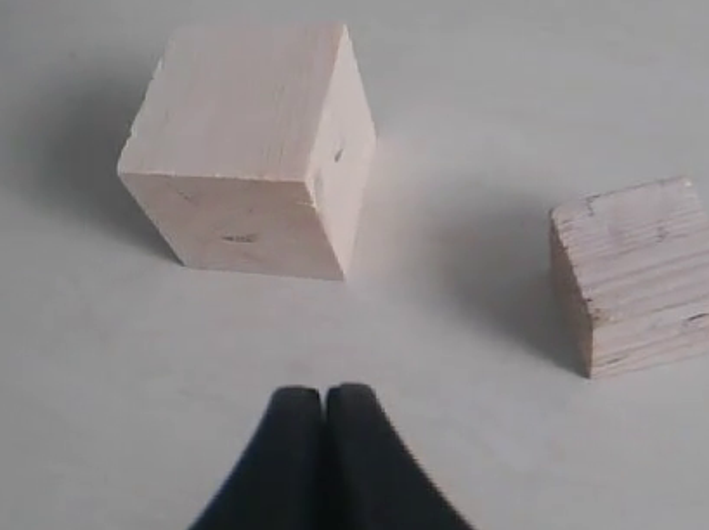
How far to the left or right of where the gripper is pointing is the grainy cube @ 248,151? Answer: Left: 0.023 m.
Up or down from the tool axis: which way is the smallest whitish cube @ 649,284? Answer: Down.
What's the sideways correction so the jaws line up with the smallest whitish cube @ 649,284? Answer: Right: 0.116 m.
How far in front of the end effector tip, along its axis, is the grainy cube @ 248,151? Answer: 0.213 m.
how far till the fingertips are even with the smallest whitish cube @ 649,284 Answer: 0.165 m.
